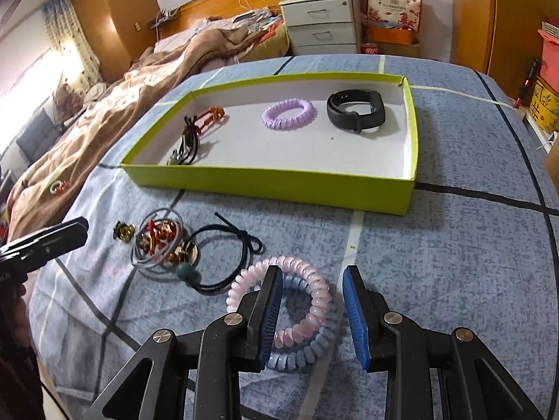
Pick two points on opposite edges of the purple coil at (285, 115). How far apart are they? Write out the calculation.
Physical size ≈ 5.2 cm
Edge pixels: (263, 122), (314, 107)
Size in the image = √((314 - 263)² + (122 - 107)²) = 53 px
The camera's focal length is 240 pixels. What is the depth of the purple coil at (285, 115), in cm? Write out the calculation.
Depth = focal length · physical size / size in the image = 240 · 5.2 / 53 = 23.5 cm
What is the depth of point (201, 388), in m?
0.046
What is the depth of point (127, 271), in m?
0.152
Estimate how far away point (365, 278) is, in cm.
12.8
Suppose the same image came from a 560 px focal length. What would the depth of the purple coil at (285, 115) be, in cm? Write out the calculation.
Depth = focal length · physical size / size in the image = 560 · 5.2 / 53 = 54.9 cm
